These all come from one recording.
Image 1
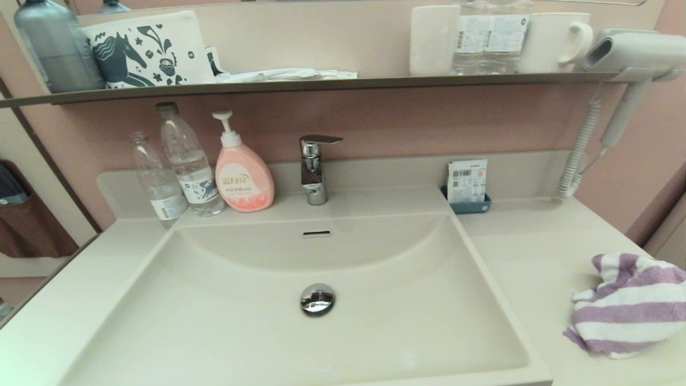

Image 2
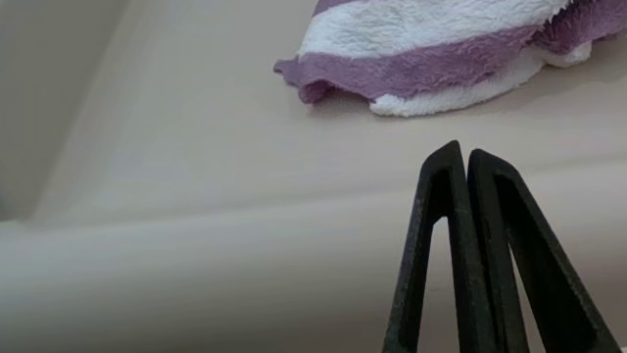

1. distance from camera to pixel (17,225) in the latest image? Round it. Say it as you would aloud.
Twenty-three centimetres
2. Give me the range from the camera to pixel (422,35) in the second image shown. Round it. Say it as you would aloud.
Twenty-two centimetres
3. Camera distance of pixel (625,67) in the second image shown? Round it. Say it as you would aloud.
Twenty-three centimetres
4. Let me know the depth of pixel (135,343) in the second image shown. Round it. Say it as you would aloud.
Twenty-one centimetres
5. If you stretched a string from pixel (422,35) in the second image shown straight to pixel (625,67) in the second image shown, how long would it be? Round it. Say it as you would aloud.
Eight centimetres
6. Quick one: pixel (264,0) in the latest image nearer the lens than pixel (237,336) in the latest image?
No
